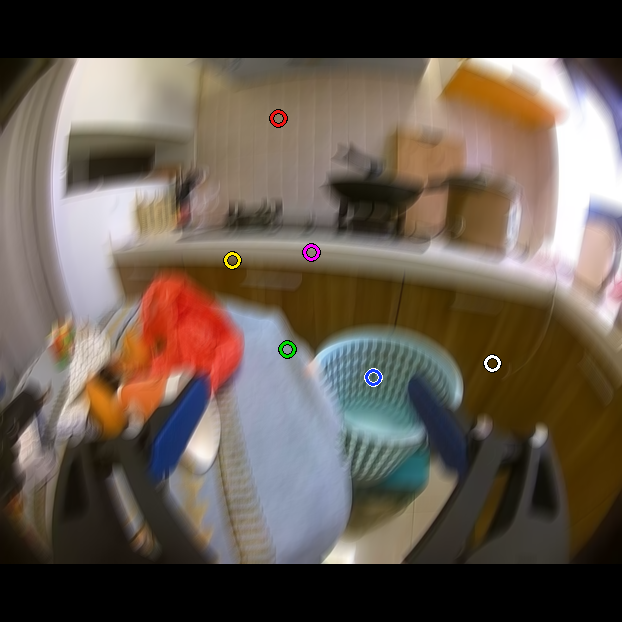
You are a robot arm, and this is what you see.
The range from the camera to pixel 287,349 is three hundred forty-three millimetres.
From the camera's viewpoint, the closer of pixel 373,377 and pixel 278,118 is pixel 373,377.
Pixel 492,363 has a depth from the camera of five hundred eight millimetres.
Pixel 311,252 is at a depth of four hundred ninety-three millimetres.
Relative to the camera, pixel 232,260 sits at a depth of five hundred forty-six millimetres.
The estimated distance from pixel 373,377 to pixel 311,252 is three hundred eight millimetres.
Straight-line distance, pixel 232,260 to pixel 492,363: seven hundred thirty-eight millimetres.
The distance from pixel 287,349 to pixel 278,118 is one thousand forty-three millimetres.
